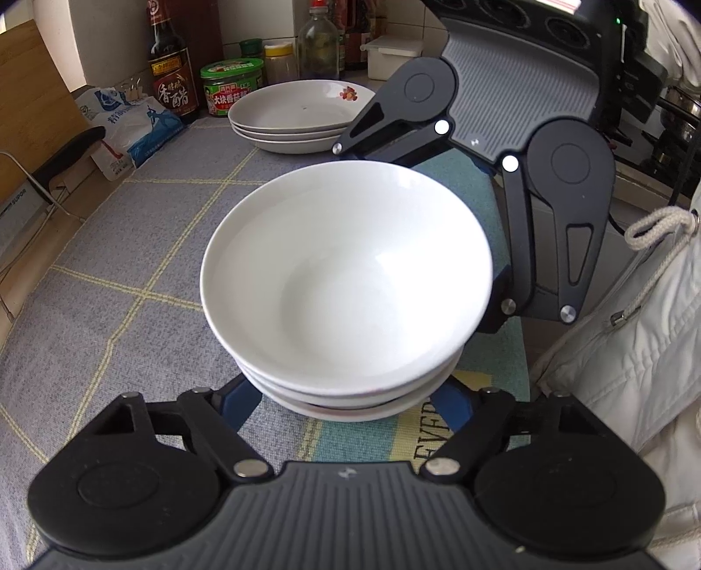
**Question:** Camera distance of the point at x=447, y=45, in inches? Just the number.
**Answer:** 5.0

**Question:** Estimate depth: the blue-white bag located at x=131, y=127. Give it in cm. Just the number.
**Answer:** 32.8

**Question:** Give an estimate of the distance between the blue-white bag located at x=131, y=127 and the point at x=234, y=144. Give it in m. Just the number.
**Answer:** 0.155

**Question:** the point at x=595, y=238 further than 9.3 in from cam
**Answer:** nope

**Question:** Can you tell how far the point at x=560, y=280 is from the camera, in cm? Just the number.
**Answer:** 11.4

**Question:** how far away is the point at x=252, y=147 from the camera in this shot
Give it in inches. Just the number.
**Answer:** 13.9

